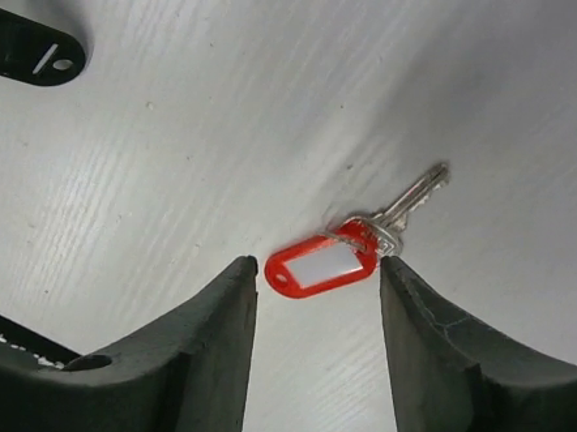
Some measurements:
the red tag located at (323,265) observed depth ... 19.8cm.
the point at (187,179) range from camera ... 18.8cm.
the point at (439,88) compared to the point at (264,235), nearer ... The point at (439,88).
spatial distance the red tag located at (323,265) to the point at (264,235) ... 2.6cm.
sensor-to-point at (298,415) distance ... 25.9cm.
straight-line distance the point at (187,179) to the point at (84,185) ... 4.3cm.
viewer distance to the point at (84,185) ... 19.9cm.
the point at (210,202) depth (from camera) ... 19.2cm.
